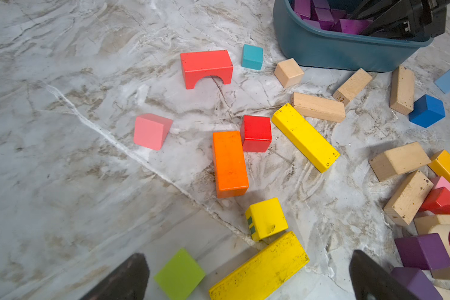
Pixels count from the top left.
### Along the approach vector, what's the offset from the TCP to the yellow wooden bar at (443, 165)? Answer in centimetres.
16.6

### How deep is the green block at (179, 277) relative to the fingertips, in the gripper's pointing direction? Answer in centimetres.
3.8

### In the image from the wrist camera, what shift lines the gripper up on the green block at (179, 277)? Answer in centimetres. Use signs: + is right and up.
-5.6, -7.3

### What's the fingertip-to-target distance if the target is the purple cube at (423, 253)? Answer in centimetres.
20.3

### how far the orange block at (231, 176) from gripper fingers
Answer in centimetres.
9.6

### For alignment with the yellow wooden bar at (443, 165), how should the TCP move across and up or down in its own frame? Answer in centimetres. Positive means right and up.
+25.7, -5.4

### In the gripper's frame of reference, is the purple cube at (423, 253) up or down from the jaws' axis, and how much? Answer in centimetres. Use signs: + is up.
-8.8

